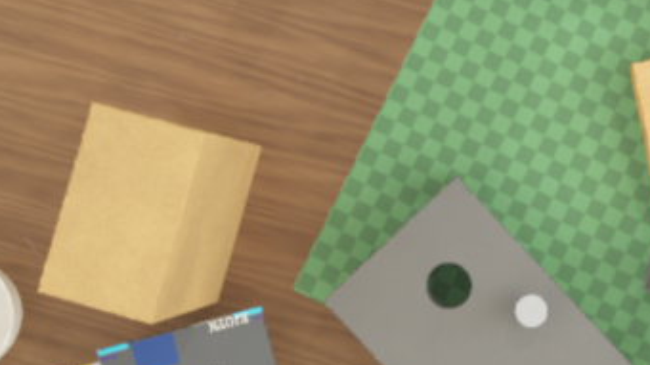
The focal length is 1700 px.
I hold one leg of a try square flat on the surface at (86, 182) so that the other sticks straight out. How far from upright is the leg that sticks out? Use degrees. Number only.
0
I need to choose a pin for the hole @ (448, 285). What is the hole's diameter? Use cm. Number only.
2.3
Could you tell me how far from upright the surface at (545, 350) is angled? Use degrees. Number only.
90
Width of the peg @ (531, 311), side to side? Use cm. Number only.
1.5
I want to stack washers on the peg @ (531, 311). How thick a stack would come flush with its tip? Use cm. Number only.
1.3
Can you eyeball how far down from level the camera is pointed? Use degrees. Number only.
84
